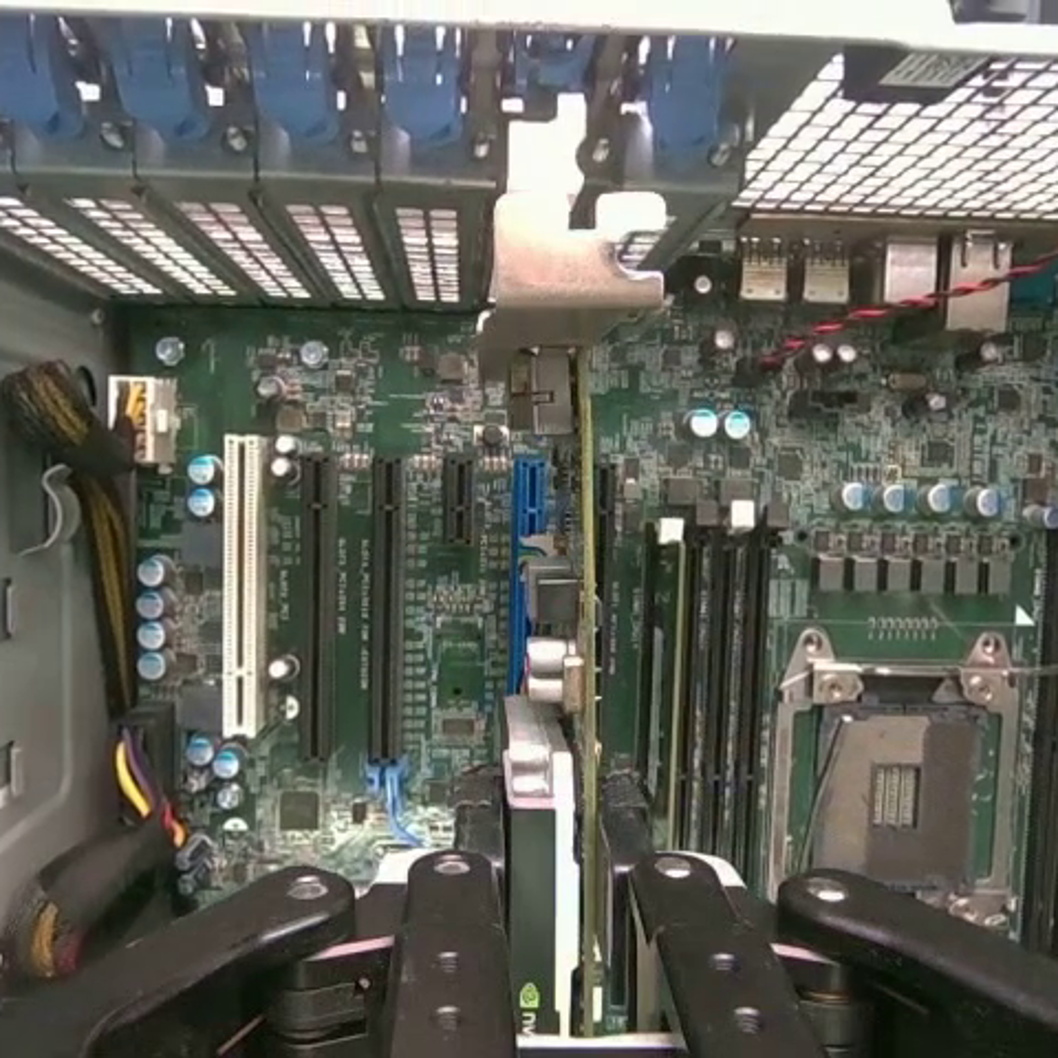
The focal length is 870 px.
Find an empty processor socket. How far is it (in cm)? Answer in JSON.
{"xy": [891, 772], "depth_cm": 26.5}
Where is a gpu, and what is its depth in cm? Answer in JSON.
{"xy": [538, 858], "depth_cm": 13.0}
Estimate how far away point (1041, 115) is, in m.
0.16
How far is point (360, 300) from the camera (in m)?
0.24
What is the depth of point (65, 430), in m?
0.19
